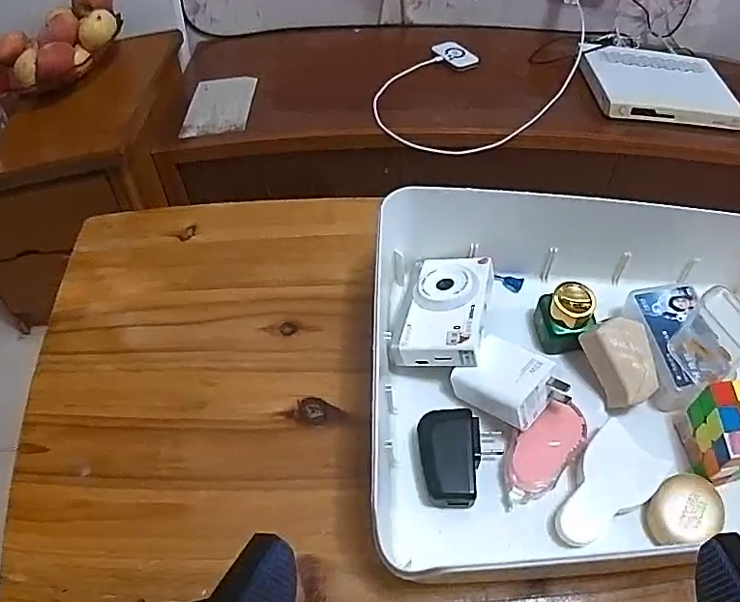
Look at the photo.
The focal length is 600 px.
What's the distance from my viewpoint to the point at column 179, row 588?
316 mm
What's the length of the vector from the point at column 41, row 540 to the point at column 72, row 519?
29 mm
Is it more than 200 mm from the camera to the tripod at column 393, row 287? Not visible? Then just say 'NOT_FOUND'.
NOT_FOUND
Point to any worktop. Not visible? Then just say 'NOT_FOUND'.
column 180, row 434
